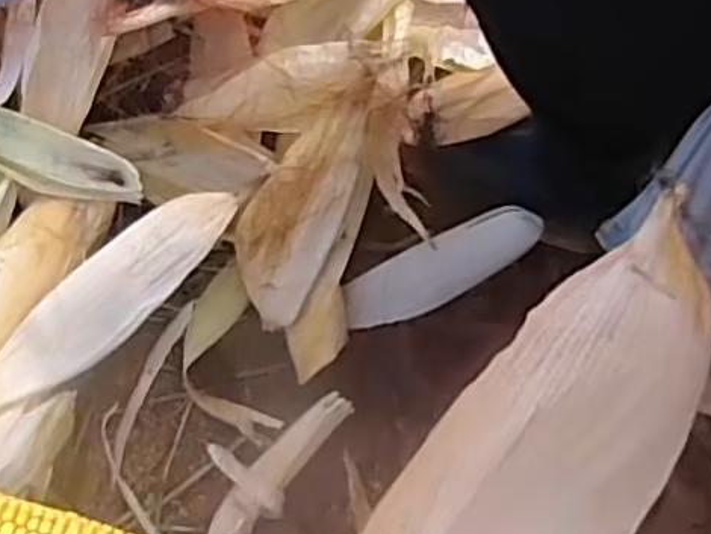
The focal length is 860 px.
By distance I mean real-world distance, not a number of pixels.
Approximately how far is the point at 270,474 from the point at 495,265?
0.240m

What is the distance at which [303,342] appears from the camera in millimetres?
692

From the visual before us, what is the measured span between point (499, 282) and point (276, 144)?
21.7cm

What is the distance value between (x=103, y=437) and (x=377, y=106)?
0.344 meters

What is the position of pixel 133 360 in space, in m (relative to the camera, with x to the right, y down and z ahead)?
(-0.185, 0.078, 0.711)

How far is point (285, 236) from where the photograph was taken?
66.1 centimetres

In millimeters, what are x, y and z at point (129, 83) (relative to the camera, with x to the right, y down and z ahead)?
(-199, -160, 730)

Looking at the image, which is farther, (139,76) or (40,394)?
(139,76)

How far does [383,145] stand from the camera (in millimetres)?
645

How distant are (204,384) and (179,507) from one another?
10.3cm

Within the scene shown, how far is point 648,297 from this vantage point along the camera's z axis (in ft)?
0.913

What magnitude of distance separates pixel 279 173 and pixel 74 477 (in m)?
0.290

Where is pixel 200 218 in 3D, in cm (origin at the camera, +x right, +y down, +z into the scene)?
(-12.2, -3.8, 66.4)

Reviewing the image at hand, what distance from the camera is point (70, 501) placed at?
67.6 centimetres

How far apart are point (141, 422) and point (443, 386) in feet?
0.818

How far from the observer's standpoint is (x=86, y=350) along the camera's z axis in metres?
0.616

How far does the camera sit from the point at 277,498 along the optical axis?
2.182ft

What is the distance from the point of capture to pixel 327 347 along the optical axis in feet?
2.279

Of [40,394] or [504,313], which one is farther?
[504,313]

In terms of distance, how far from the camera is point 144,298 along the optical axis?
0.635m
